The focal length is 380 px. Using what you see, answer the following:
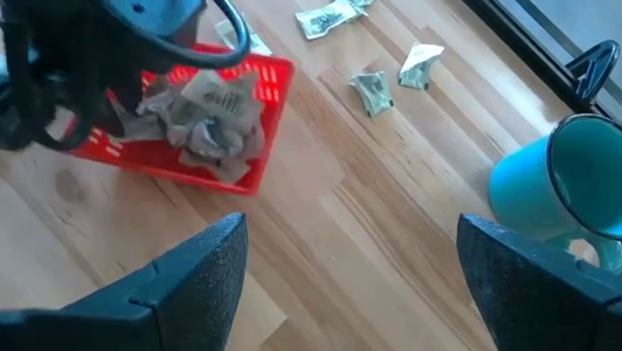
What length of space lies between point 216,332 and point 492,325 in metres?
0.06

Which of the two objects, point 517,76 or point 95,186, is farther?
point 517,76

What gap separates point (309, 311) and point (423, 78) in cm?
27.4

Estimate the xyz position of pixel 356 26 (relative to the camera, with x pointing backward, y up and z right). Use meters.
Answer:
(-0.426, 0.170, 0.052)

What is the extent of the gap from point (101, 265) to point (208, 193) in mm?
100

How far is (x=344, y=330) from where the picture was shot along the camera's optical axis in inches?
13.11

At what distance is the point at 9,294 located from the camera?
0.961 ft

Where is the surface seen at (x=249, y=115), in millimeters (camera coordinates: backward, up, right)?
(-329, 52, -53)

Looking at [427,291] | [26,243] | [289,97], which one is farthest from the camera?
[289,97]

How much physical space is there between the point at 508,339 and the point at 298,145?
11.87 inches

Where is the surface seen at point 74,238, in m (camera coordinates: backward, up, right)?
(-0.312, -0.050, -0.191)

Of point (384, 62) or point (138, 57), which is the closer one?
point (138, 57)

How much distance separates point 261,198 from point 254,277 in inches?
2.75

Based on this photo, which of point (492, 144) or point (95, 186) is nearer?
point (95, 186)

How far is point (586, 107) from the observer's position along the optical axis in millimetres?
437

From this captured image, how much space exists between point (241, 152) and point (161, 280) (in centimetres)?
27.6

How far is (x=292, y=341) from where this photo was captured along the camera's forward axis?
32.3 centimetres

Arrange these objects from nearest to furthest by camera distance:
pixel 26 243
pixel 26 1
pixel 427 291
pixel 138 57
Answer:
pixel 26 1
pixel 138 57
pixel 26 243
pixel 427 291

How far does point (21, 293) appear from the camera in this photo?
0.29 metres

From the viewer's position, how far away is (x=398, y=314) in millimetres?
346

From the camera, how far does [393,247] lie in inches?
14.27

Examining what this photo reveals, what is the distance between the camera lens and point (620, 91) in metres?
1.66

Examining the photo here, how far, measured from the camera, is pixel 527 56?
45.4 cm
